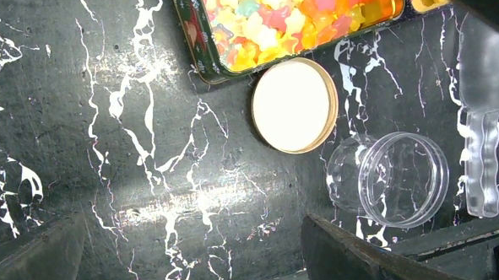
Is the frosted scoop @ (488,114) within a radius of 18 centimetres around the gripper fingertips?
No
